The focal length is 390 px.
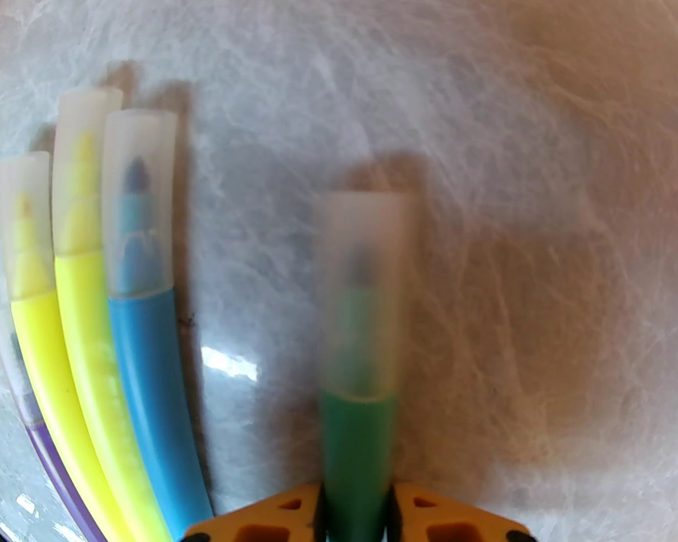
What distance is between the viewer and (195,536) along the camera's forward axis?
0.059m

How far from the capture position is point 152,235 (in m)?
0.070

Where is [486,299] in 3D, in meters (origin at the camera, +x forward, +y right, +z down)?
(0.073, 0.030, 0.006)

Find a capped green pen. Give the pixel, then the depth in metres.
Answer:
[355,438], 0.070 metres

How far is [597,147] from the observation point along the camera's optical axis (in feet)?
0.211

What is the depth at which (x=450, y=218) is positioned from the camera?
70 mm

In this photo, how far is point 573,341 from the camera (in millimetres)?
74

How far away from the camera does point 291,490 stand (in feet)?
0.255

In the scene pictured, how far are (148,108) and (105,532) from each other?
0.125m

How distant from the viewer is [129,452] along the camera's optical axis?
7.5 cm

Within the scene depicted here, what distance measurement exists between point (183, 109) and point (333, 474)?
8.3cm

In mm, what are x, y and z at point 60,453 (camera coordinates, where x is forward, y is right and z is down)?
(76, -81, 50)

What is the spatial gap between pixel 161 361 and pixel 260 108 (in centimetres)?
5.4

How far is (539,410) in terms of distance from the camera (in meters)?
0.078
